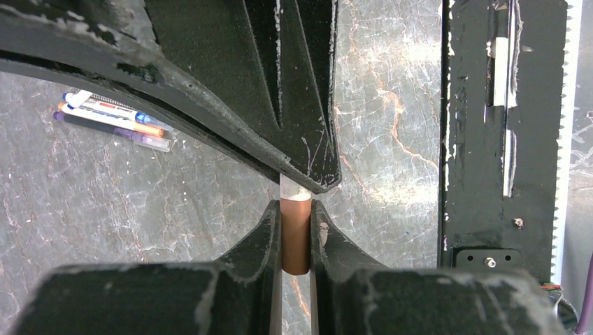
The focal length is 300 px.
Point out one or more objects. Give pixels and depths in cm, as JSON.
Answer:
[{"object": "table", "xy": [175, 244], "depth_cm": 36.4}, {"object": "white pen", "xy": [288, 189], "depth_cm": 11.6}, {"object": "brown cap", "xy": [295, 244], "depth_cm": 11.8}]

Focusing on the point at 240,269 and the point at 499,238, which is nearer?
the point at 240,269

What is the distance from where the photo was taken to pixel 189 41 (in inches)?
2.60

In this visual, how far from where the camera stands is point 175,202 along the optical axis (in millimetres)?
357

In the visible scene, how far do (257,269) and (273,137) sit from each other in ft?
0.13

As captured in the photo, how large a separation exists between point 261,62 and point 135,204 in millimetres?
341

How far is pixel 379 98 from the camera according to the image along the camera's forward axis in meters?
0.33

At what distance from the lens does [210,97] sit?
0.07m

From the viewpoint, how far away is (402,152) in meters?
0.33

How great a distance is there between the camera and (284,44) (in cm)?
9.1

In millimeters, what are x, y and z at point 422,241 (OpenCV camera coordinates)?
(137, 83, 341)

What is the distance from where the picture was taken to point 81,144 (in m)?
0.36

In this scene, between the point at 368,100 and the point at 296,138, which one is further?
the point at 368,100

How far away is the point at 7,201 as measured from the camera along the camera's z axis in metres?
0.37

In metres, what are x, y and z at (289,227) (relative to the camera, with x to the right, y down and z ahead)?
(-0.004, 0.023, 0.117)

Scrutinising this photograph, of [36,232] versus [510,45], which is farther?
[36,232]

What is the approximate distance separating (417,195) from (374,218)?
2.09 inches

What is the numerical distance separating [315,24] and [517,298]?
0.09 meters
